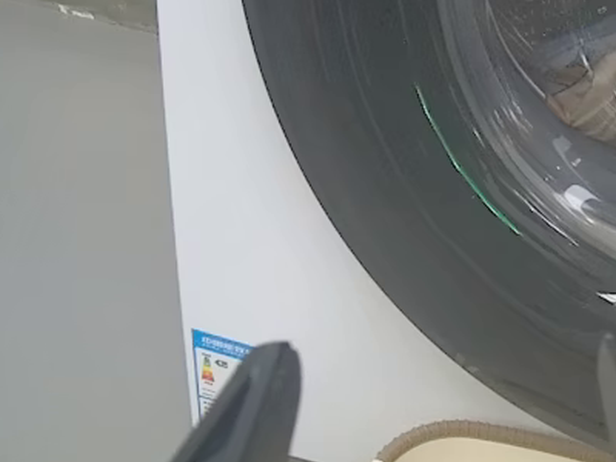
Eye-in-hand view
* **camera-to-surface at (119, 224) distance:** 83 cm
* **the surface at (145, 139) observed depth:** 94 cm
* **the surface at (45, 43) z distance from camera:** 110 cm
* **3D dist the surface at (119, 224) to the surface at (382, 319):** 42 cm
